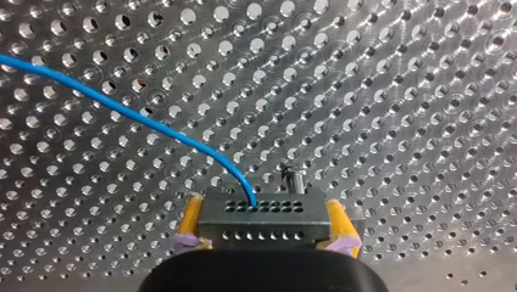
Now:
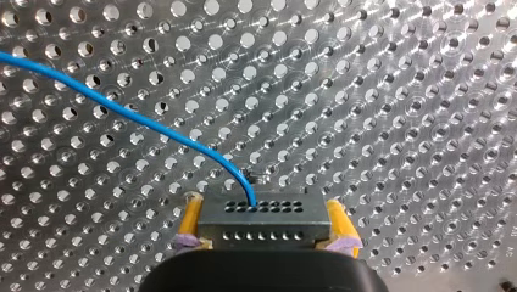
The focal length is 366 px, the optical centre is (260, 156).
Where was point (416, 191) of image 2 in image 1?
[422, 184]
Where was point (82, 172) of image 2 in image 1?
[103, 169]
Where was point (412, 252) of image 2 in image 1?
[417, 239]
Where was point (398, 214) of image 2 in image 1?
[404, 206]
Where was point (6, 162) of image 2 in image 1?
[33, 161]
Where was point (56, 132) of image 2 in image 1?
[77, 133]
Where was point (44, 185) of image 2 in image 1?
[69, 181]
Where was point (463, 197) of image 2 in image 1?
[469, 190]
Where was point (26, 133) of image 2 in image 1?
[48, 134]
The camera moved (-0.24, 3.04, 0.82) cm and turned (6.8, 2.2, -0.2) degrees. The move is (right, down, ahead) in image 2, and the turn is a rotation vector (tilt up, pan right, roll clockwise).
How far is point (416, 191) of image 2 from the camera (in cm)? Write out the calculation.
Same point in image 1: (422, 184)
Lens distortion: small
Without the rotation = (422, 184) rotated by (-6.8, -2.2, 0.2) degrees = (408, 228)
Disparity in y = 228 - 191 = 37 px
Pixels from centre = 228 - 156 = 72 px
Depth = (focal length * move down - pixels from centre * move ahead) / disparity = (366 * 3.04 - 72 * 0.82) / 37 = (1112.64 - 59.04) / 37 = 1053.6 / 37 = 28.5 cm
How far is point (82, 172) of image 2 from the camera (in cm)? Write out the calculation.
Same point in image 1: (103, 169)
Lens distortion: small
Without the rotation = (103, 169) rotated by (-6.8, -2.2, 0.2) degrees = (84, 213)
Disparity in y = 213 - 172 = 41 px
Pixels from centre = 213 - 156 = 57 px
Depth = (focal length * move down - pixels from centre * move ahead) / disparity = (366 * 3.04 - 57 * 0.82) / 41 = (1112.64 - 46.74) / 41 = 1065.9 / 41 = 26.0 cm
